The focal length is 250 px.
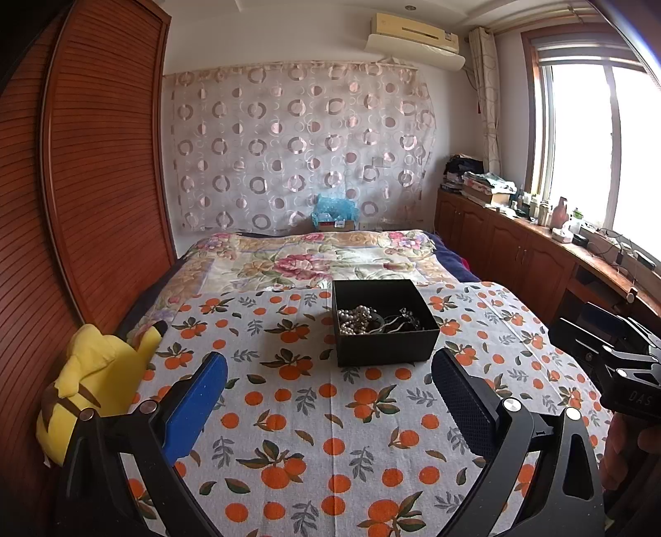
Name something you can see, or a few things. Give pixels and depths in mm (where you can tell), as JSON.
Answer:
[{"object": "floral quilt", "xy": [314, 260], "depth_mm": 1248}, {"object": "orange-print cloth", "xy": [314, 433], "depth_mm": 231}, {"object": "yellow plush toy", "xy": [95, 380]}, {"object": "slatted wooden wardrobe", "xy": [103, 165]}, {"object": "black open box", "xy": [384, 345], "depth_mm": 295}, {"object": "pearl strand", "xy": [355, 319]}]

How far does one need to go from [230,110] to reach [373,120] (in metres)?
1.179

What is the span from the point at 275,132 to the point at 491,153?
5.921 ft

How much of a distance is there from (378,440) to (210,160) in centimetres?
219.4

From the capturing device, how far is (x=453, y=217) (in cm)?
196.3

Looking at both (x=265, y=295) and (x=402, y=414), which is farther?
(x=265, y=295)

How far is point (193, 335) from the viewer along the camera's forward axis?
351 millimetres

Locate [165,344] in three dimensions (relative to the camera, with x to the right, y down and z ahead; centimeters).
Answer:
(-25.6, 9.8, 32.6)

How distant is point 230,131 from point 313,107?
690mm

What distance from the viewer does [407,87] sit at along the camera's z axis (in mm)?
1638

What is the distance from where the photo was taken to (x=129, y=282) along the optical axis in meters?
0.785

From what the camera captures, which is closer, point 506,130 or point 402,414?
point 402,414

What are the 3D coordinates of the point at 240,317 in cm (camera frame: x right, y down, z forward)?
(-14.6, 5.9, 39.6)

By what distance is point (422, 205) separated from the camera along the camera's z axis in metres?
2.172

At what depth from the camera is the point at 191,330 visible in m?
0.360

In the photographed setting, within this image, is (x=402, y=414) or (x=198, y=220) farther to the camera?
(x=198, y=220)

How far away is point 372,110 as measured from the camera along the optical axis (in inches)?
68.33

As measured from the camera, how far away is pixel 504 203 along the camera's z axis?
1.514m
